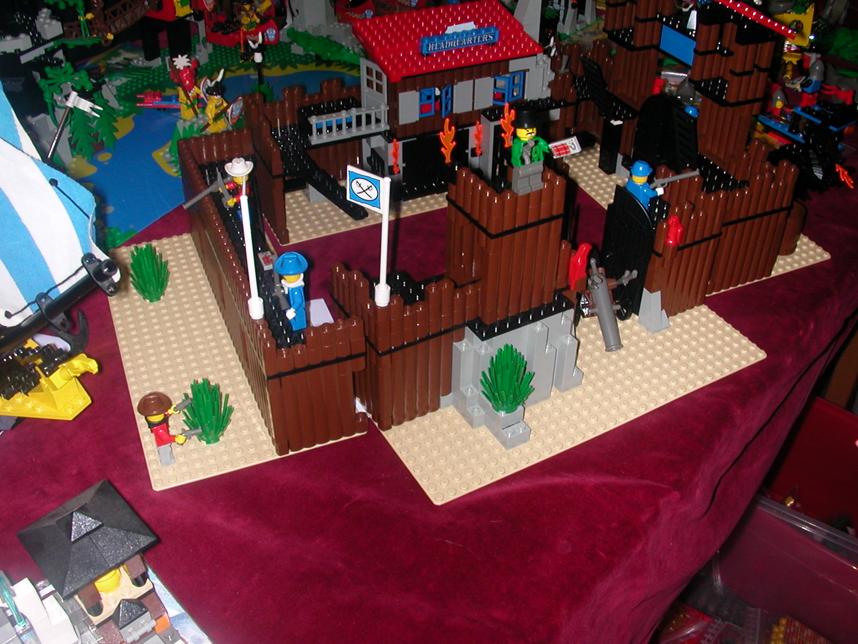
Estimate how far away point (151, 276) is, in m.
0.61
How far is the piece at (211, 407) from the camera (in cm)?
51.9
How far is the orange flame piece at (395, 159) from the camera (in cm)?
70.0
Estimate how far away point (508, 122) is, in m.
0.51
